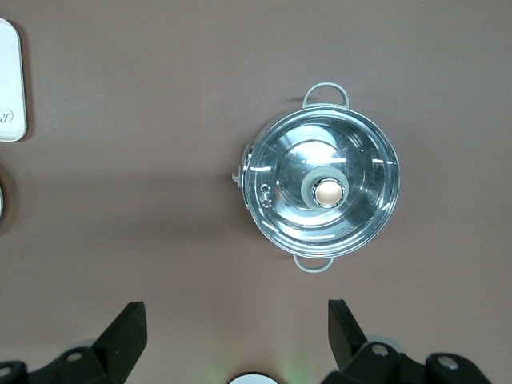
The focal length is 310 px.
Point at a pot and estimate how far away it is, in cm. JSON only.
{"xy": [322, 188], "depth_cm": 43.5}
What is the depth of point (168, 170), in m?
0.616
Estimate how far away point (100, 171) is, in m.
0.619
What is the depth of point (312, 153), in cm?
57.4
